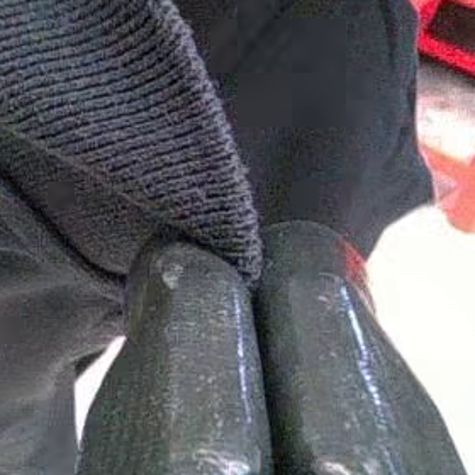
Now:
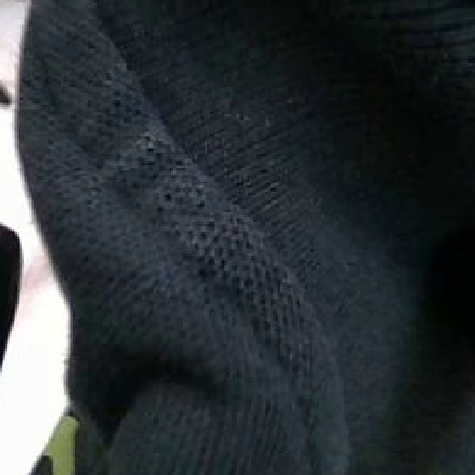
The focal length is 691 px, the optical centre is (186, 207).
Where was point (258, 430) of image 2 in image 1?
moved
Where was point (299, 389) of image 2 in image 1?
on the gripper
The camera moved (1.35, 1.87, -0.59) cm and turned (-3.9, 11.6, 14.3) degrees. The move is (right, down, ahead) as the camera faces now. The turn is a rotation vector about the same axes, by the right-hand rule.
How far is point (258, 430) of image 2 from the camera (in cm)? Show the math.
Same point in image 1: it moved, so can't triangulate
Depth by eye ≈ 6.1 cm
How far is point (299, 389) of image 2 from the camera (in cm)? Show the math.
Same point in image 1: it moves with the camera, so can't triangulate
Depth by eye ≈ 6.4 cm
